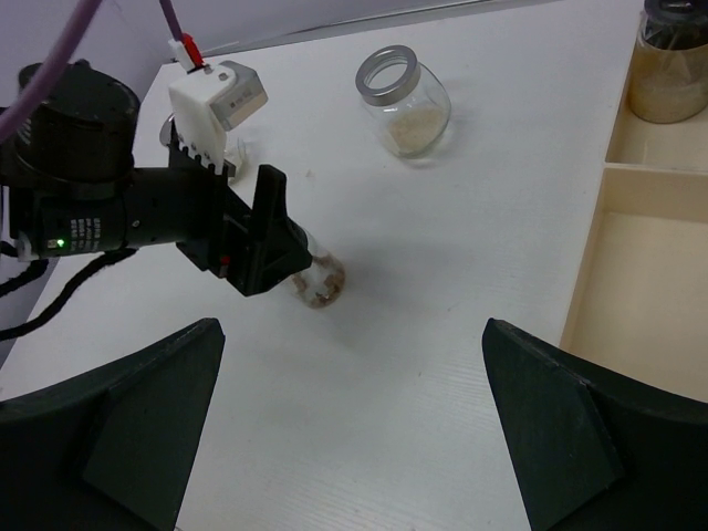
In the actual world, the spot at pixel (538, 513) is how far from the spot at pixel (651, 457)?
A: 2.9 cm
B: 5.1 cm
B
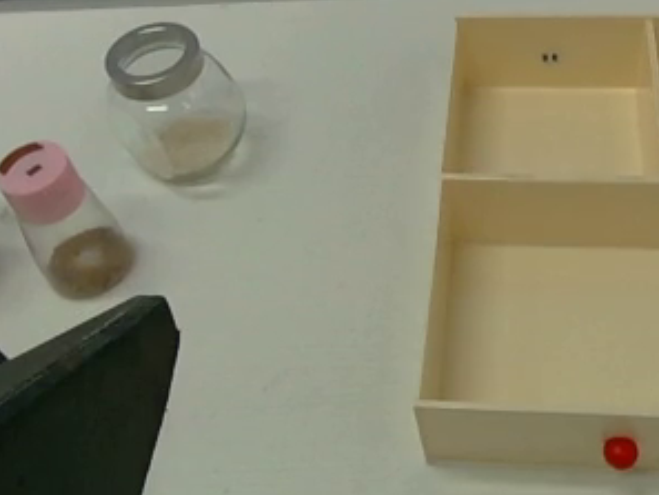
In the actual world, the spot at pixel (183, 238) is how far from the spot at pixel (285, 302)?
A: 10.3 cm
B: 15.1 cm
A
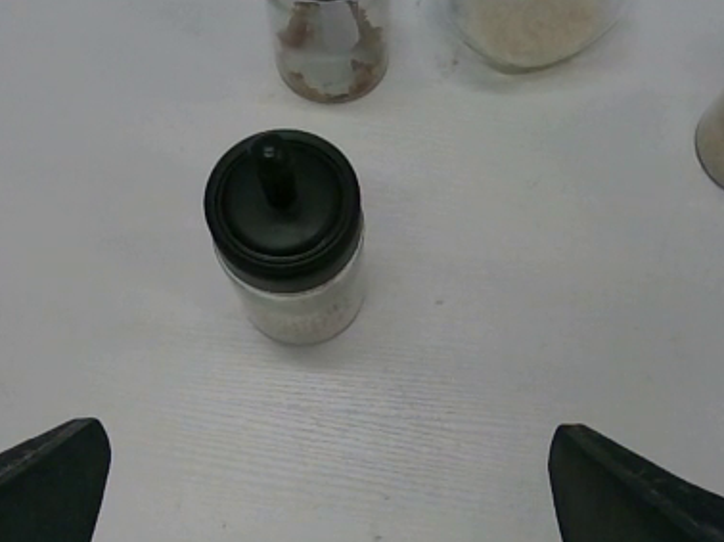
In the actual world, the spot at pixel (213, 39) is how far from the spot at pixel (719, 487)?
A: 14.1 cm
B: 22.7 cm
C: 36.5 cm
C
